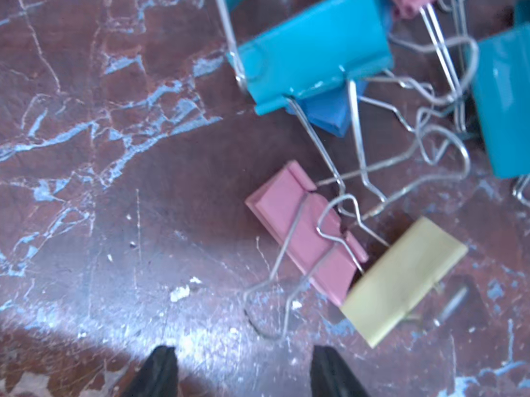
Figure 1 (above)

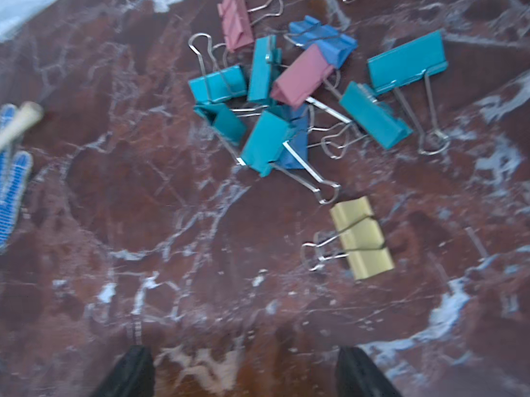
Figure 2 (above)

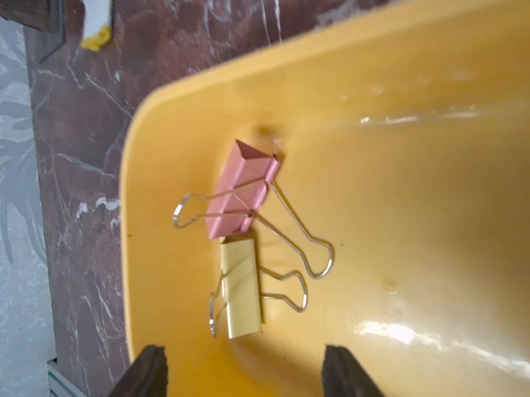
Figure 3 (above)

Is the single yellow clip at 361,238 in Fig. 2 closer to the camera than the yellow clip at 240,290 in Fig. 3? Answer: No
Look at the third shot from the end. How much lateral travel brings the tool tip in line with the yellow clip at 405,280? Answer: Right: 63 millimetres
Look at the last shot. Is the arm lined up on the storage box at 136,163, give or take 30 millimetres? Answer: No
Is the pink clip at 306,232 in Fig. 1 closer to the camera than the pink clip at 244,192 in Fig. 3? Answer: Yes
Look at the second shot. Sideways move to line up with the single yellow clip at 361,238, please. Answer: Right: 82 millimetres
